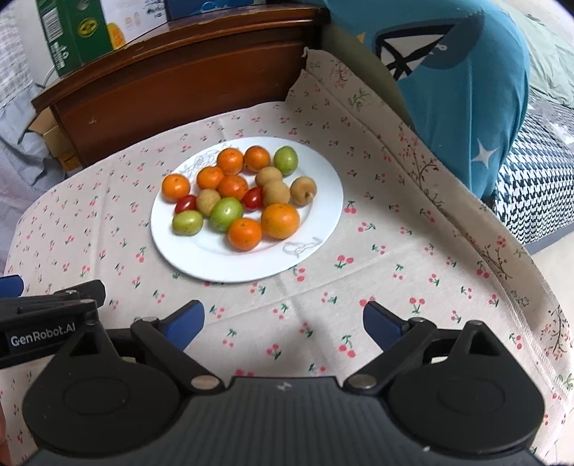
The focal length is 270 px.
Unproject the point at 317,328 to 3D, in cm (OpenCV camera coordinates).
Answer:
(2.6, 6.9, 20.2)

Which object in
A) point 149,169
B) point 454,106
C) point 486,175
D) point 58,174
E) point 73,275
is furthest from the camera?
point 58,174

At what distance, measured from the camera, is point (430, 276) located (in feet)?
0.715

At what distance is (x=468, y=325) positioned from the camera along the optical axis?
0.076m

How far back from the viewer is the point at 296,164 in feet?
0.944

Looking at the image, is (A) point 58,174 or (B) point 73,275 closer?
(B) point 73,275

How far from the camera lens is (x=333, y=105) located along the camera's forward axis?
319mm

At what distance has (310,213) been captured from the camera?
0.851 feet

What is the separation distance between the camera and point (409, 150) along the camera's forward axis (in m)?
0.226

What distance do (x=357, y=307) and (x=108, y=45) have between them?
45.2 centimetres

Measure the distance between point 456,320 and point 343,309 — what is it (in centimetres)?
10.5

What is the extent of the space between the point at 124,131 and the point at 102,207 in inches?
6.27

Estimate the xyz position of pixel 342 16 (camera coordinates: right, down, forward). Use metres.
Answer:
(0.074, -0.287, 0.244)

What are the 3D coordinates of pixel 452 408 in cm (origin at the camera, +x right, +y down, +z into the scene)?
(3.7, 3.6, 4.1)

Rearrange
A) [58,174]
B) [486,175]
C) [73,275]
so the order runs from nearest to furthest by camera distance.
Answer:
[486,175], [73,275], [58,174]

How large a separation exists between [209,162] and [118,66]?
216 mm

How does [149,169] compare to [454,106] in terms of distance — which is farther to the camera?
[149,169]

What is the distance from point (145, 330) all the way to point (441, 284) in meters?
0.234

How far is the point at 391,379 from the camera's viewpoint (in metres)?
0.058

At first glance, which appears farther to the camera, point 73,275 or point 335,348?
point 73,275

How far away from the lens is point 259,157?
287mm

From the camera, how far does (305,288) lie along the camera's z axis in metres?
0.224

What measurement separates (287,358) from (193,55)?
405 millimetres
